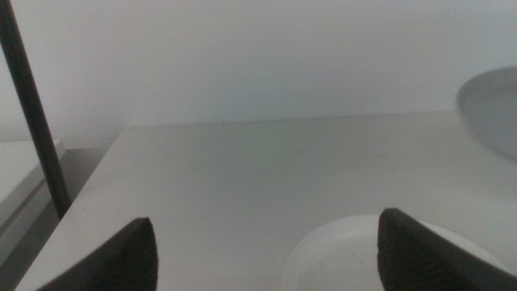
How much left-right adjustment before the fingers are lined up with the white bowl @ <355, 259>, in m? It's 0.084m to the right.
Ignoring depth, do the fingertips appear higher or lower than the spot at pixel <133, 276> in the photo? The fingertips are higher in the photo.
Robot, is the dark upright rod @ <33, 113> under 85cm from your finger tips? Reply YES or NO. YES
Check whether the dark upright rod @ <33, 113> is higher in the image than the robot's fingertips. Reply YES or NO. YES.
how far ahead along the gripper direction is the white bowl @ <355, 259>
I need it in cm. That'd be 17.3cm.
